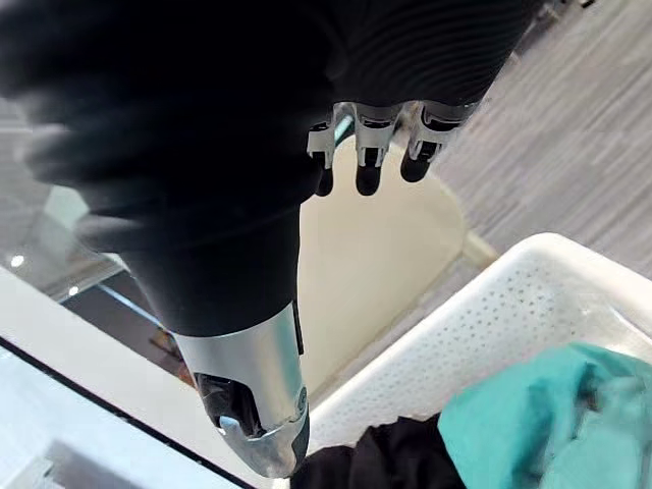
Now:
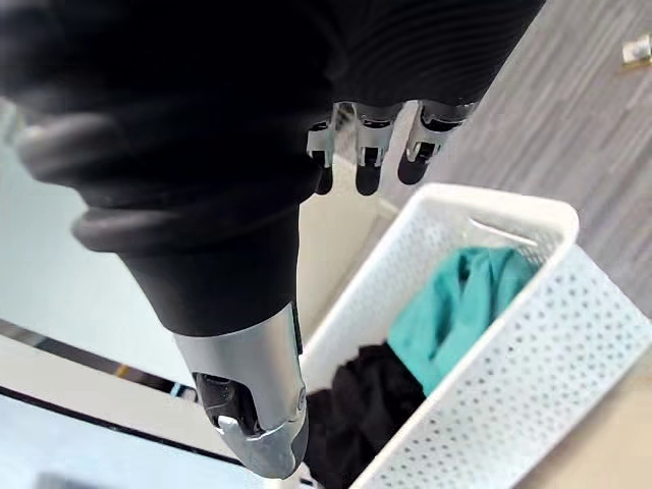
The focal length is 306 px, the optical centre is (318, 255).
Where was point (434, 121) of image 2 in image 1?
on the gripper
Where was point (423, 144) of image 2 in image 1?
on the gripper
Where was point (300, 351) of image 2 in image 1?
on the gripper
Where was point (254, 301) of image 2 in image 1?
on the gripper
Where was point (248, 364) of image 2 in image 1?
on the gripper
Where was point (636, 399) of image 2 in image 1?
out of view
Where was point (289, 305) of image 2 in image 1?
on the gripper
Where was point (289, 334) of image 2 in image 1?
on the gripper
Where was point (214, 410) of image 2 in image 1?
on the gripper
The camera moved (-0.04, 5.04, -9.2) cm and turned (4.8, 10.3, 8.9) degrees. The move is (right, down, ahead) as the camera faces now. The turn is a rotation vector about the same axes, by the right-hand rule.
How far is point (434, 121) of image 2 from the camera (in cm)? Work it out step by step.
Same point in image 1: it moves with the camera, so can't triangulate
Depth ≈ 11.4 cm
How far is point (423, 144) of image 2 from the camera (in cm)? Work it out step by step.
Same point in image 1: it moves with the camera, so can't triangulate
Depth ≈ 13.8 cm
